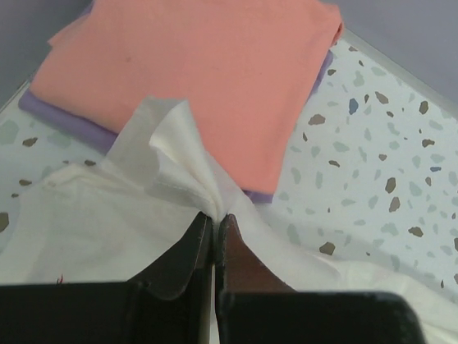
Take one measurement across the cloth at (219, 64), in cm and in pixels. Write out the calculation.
Real span ≈ 21.0 cm
Edge pixels: (93, 9), (304, 102)
Span in pixels = √((304 − 93)² + (102 − 9)²) = 231 px
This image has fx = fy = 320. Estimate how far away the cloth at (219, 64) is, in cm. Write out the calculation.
Distance = focal length × real span / span in pixels = 320 × 21.0 / 231 = 29.1 cm
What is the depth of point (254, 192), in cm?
31.3
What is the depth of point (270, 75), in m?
0.304
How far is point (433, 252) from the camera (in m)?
0.367
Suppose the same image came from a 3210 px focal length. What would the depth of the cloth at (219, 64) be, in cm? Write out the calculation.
Distance = focal length × real span / span in pixels = 3210 × 21.0 / 231 = 291.8 cm
